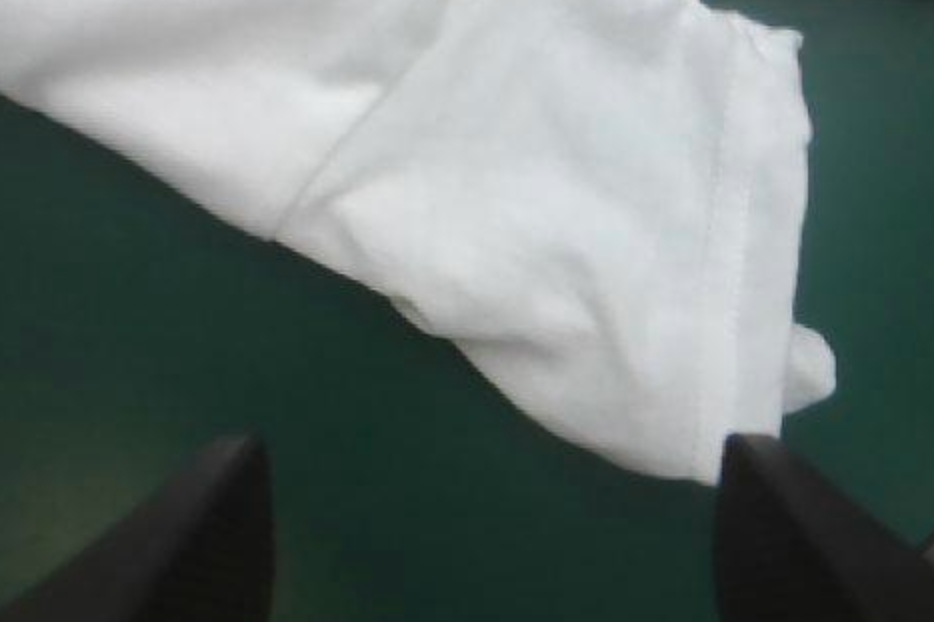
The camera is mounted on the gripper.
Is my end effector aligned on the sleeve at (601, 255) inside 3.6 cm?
yes
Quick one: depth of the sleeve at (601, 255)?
about 21.2 cm
